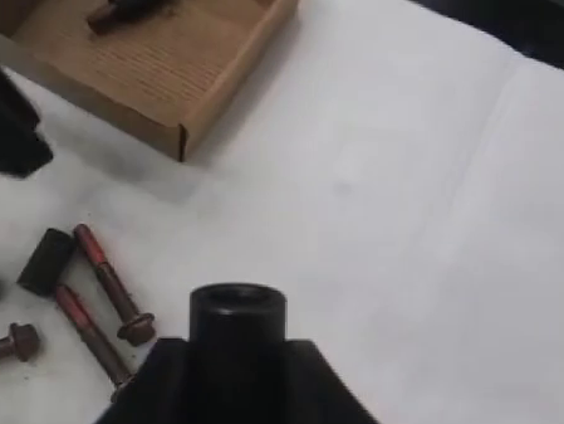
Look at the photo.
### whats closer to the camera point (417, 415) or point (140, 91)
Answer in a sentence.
Comparing how far point (417, 415) and point (140, 91) are from the camera, the nearer is point (417, 415).

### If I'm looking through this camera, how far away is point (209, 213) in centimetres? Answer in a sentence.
From the viewpoint of this photo, point (209, 213) is 35.3cm away.

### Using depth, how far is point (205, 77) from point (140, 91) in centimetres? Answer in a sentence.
The segment joining point (205, 77) and point (140, 91) has a length of 4.2cm.

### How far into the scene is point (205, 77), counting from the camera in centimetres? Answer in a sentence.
The estimated depth of point (205, 77) from the camera is 39.0cm.

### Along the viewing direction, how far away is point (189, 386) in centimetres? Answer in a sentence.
Looking through the camera, point (189, 386) is about 10.6cm away.

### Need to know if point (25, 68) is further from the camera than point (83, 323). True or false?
true

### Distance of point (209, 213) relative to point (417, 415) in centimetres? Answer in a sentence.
Measured point to point, point (417, 415) and point (209, 213) are 15.5cm apart.

